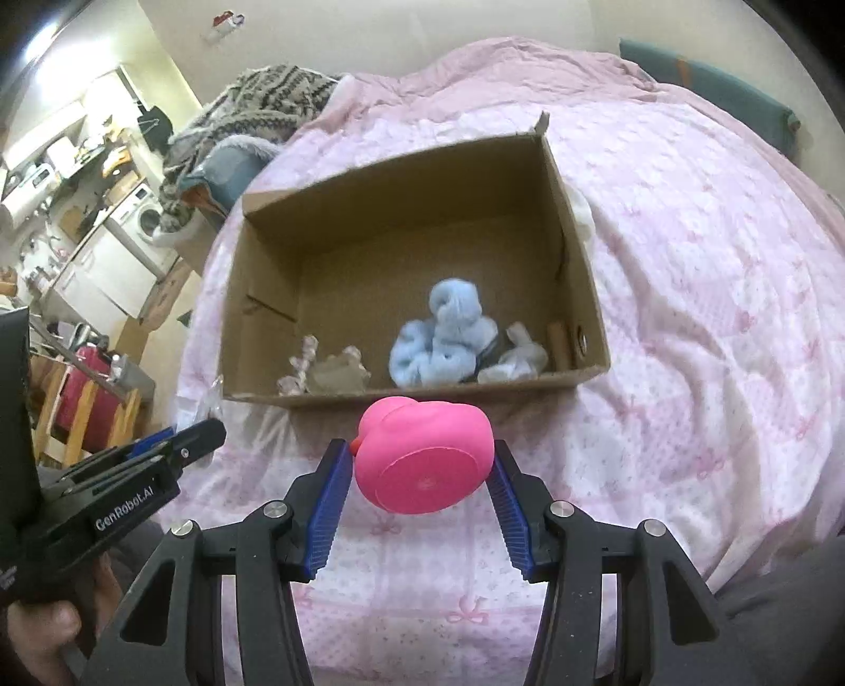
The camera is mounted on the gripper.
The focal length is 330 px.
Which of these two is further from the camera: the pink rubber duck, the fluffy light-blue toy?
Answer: The fluffy light-blue toy
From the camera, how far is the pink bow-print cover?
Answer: 22.9 centimeters
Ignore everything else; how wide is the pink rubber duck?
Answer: 4.3 centimeters
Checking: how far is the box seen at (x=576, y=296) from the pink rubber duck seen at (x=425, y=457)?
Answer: 17.0 centimeters
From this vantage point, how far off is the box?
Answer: 20.2 centimeters
